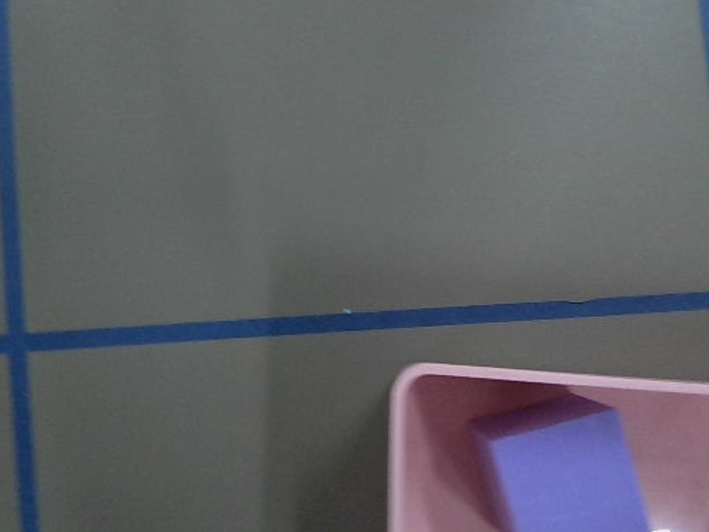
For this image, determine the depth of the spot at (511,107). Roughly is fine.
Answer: 15 inches.
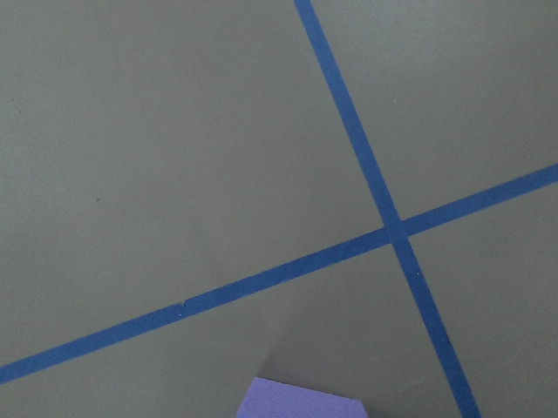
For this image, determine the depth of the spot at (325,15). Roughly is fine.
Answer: 10 inches.
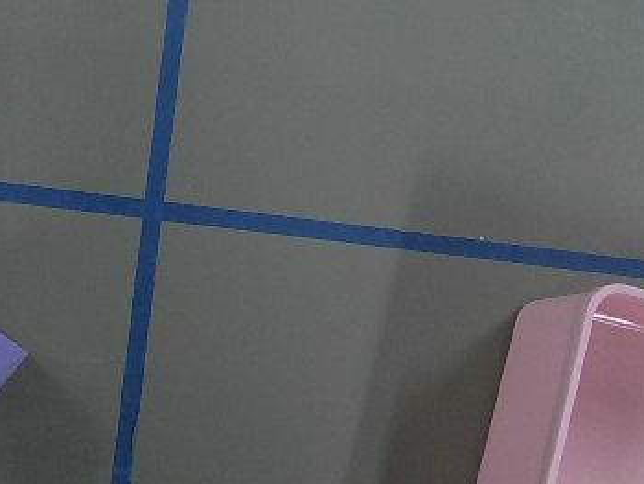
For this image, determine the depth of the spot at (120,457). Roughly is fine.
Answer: 17 inches.
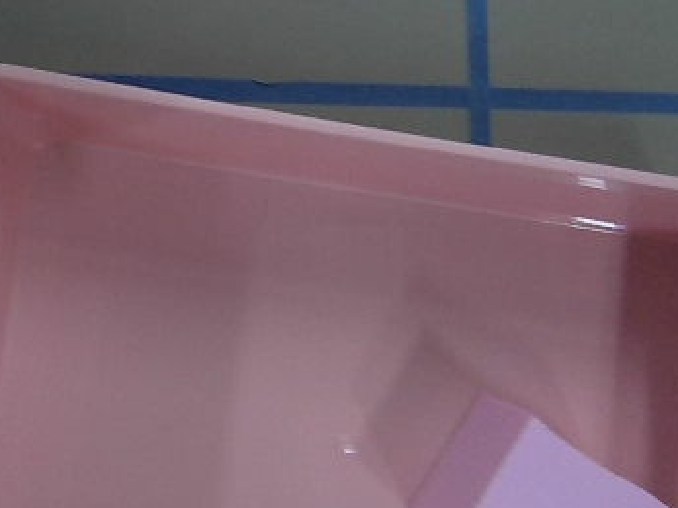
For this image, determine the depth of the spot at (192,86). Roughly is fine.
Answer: 16 inches.
